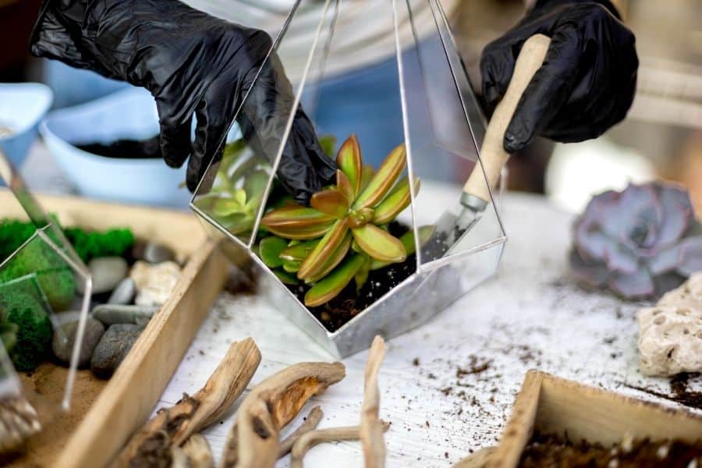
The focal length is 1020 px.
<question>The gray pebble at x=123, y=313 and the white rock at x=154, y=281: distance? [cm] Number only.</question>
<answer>4.6</answer>
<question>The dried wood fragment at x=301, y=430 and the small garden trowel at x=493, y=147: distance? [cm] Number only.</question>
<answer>23.8</answer>
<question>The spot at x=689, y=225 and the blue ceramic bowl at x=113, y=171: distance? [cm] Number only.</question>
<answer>46.3</answer>
